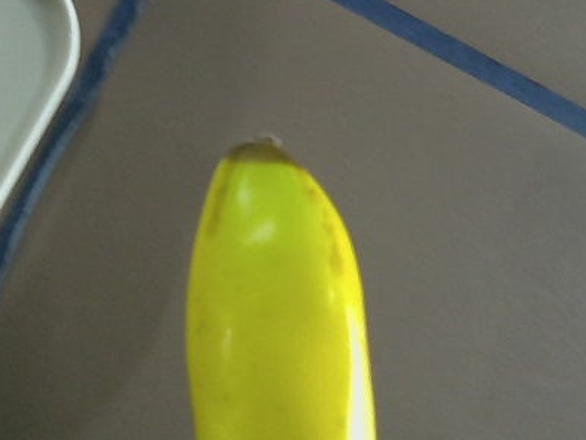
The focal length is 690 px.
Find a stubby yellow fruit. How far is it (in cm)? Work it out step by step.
Pixel: (278, 346)
Opposite edges: (187, 330), (362, 313)
Size in the image = √((362 - 187)² + (330 - 313)²) = 176 px
Real size ≈ 3.4 cm
Distance from the camera = focal length · real size / size in the image = 690 · 3.4 / 176 = 13.3 cm
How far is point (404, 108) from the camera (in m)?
0.272
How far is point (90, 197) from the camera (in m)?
0.262
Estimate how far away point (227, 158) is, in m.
0.146
